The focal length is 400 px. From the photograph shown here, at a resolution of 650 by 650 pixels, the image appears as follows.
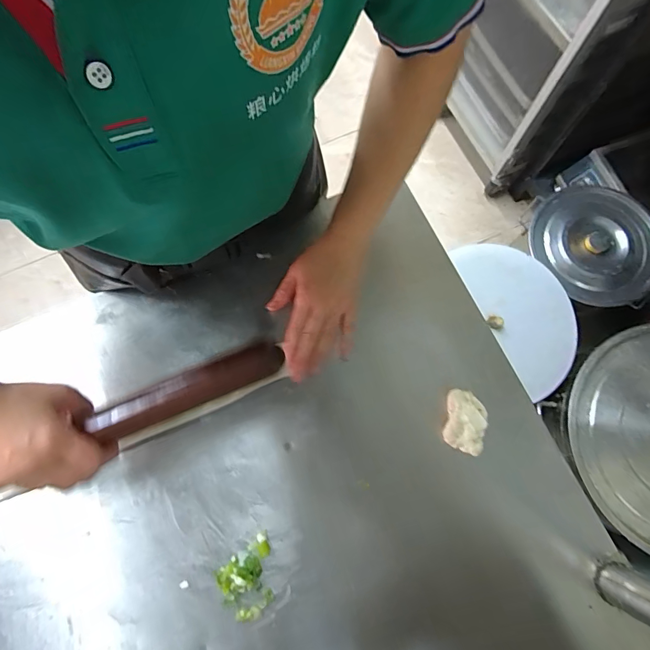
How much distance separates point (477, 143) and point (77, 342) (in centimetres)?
157.3

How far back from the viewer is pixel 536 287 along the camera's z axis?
0.95 m

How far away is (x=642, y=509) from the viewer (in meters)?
0.78

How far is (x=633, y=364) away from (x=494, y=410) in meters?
0.65

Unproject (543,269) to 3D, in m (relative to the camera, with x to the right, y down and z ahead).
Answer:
(0.510, -0.129, 0.934)

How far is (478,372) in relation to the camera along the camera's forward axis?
453mm

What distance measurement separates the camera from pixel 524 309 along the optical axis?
967mm

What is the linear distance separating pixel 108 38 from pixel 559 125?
1348mm

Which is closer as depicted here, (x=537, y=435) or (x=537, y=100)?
(x=537, y=435)

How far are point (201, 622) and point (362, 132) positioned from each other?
51.9cm

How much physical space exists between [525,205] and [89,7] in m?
1.55

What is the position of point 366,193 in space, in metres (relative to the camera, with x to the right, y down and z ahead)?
(0.042, -0.135, 0.411)

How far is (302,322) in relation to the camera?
0.45 m

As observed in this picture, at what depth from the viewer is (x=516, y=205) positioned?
1.46 m

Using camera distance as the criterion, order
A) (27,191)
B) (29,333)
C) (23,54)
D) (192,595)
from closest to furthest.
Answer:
(23,54) < (27,191) < (192,595) < (29,333)

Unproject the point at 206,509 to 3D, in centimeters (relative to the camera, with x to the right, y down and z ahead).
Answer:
(-12.7, 19.7, 42.8)

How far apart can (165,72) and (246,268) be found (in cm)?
32.2

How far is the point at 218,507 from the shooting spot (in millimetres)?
428

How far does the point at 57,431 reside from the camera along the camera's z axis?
1.132 feet

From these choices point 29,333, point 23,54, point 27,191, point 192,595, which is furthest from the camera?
point 29,333

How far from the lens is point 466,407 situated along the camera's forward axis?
0.43m

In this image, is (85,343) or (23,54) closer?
(23,54)

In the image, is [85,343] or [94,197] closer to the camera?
[94,197]
